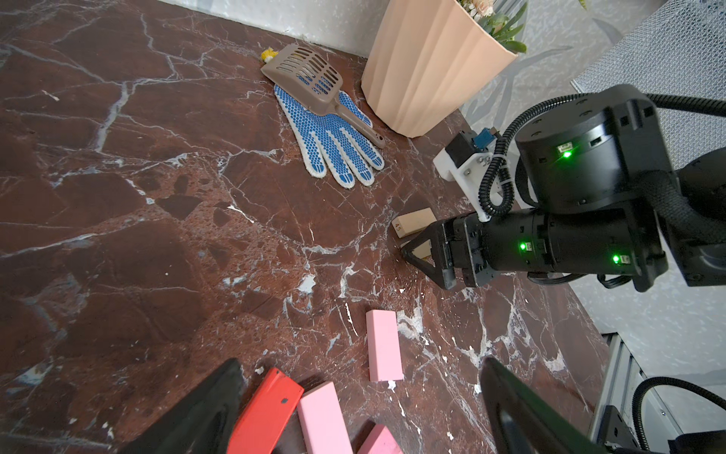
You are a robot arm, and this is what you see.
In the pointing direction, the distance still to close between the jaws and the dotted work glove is 301 millimeters.
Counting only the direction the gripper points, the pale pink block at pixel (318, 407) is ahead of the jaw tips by 57 millimeters.
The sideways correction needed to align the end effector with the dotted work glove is 40 millimeters left.
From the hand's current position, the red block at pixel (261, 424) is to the left.
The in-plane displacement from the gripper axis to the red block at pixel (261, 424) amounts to 68 millimeters left and 106 millimeters down.
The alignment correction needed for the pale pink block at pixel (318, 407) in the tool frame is 32 millimeters left and 119 millimeters down.
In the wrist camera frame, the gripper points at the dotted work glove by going up.
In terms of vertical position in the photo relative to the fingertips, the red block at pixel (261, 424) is further down.
